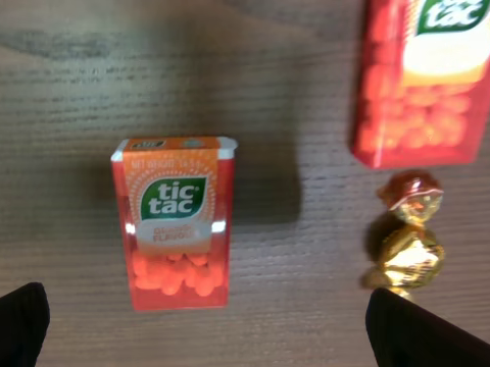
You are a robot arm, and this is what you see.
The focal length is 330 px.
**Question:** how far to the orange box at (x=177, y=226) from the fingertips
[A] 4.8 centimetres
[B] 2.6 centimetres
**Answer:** [B] 2.6 centimetres

